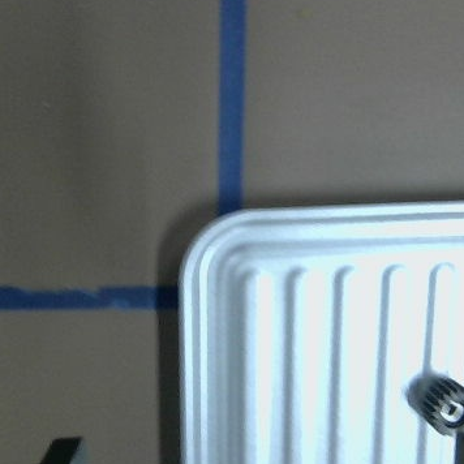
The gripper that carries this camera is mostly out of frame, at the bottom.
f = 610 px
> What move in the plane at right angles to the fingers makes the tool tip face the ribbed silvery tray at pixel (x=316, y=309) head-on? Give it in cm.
2.6 centimetres to the right, then 1.6 centimetres up
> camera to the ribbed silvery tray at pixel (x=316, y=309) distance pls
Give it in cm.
24.7 centimetres
